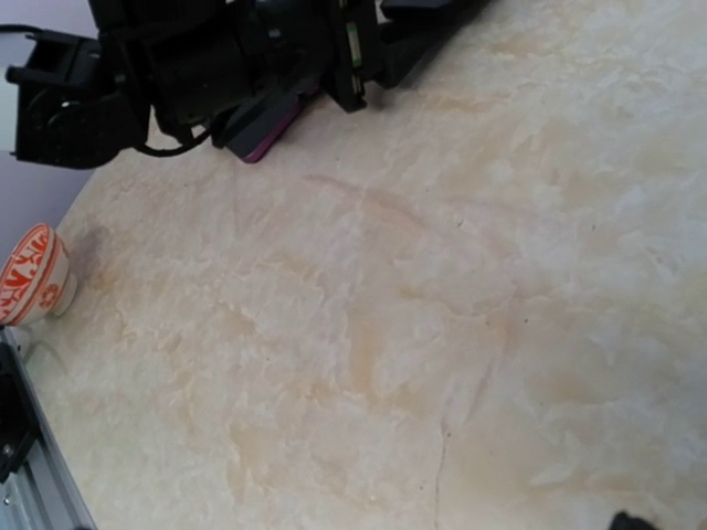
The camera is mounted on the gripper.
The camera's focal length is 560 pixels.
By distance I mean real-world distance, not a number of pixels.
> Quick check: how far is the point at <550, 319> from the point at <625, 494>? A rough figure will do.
Approx. 8 cm
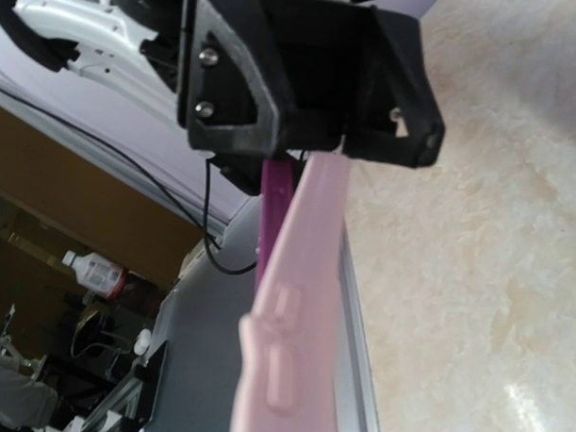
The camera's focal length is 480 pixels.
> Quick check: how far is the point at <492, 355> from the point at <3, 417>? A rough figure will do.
Approx. 276 cm
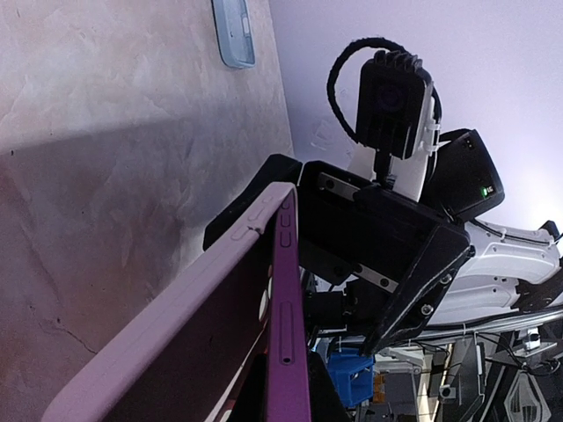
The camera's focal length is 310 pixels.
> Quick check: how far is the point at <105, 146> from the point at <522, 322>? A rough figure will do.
Approx. 91 cm
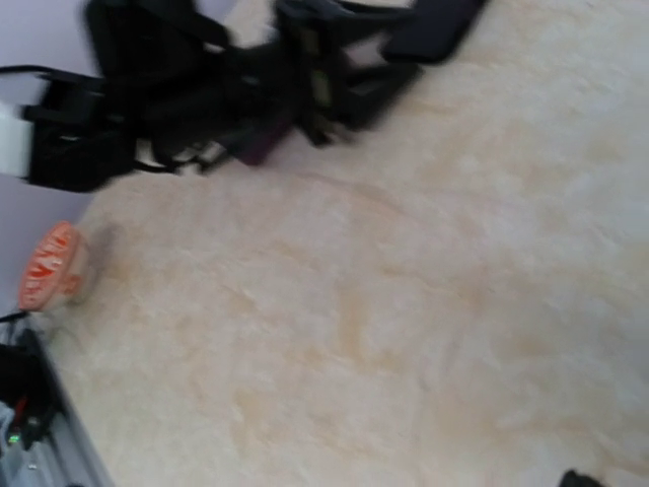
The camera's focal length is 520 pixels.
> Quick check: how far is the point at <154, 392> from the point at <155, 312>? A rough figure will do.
Approx. 8 cm
